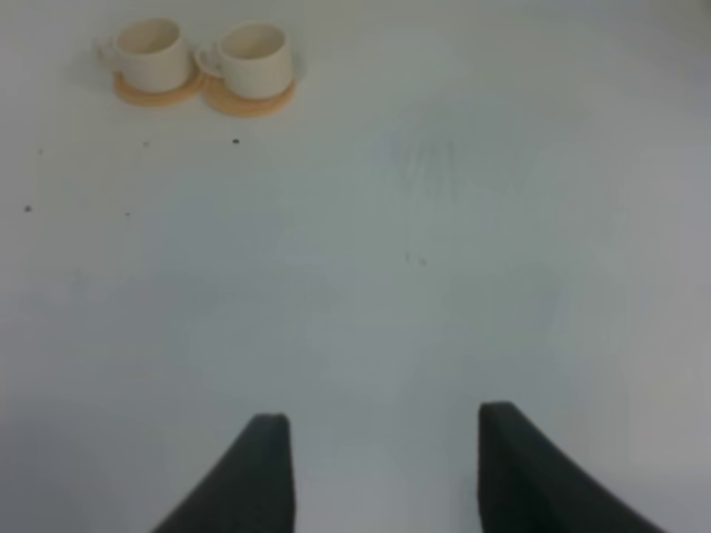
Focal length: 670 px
Looking at this photo, what's the depth of the surface at (580, 74)?
approx. 546 mm

Looking at this photo, what's the depth of the surface at (641, 77)?
approx. 542 mm

Looking at this photo, what's the depth of the surface at (592, 402)?
approx. 367 mm

Looking at this photo, what's the depth of the surface at (167, 240)?
approx. 447 mm

Looking at this photo, what's the depth of the surface at (267, 399)?
approx. 373 mm

